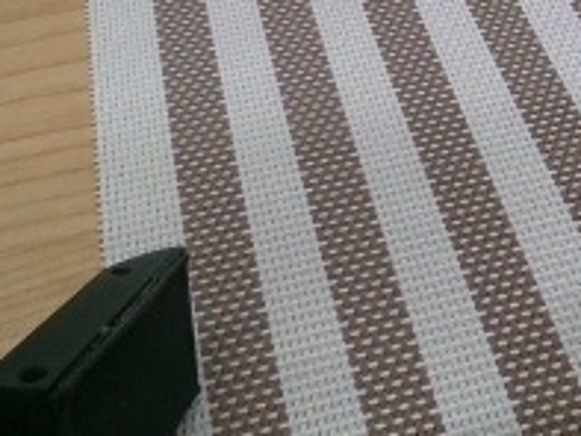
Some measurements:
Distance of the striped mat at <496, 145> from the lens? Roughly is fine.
The striped mat at <496, 145> sits about 5in away.
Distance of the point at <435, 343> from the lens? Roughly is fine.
The point at <435, 343> sits about 4in away.
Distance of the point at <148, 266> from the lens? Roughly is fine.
The point at <148, 266> sits about 3in away.
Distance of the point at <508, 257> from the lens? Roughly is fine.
The point at <508, 257> sits about 4in away.
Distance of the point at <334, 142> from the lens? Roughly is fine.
The point at <334, 142> sits about 5in away.
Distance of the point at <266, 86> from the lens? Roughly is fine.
The point at <266, 86> sits about 5in away.
